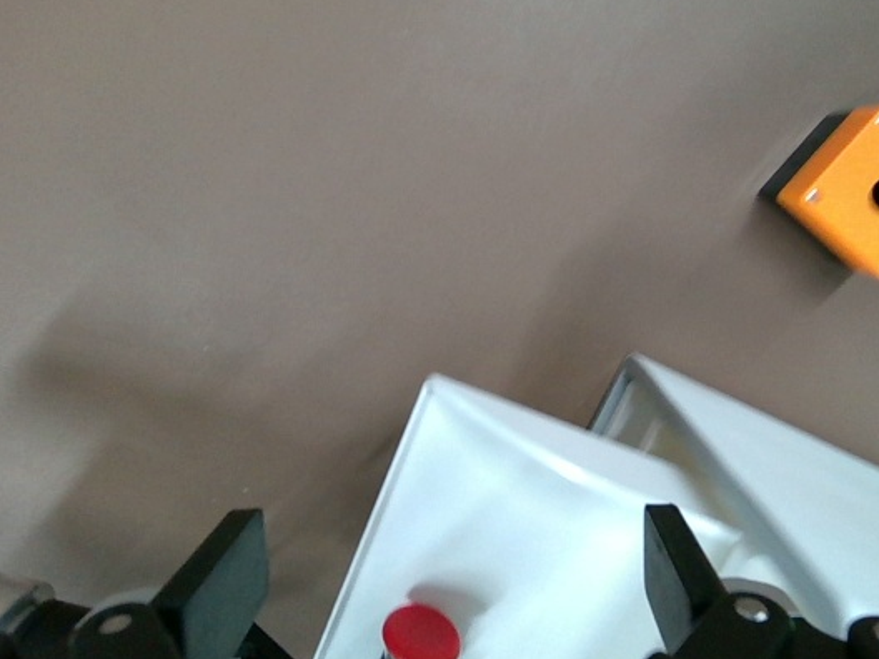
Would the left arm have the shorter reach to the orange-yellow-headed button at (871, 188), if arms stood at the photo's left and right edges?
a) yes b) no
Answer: b)
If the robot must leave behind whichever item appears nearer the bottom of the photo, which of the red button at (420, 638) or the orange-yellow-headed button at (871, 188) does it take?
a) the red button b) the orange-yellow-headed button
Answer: b)
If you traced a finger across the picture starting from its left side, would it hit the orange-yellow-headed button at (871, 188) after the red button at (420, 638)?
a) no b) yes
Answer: b)
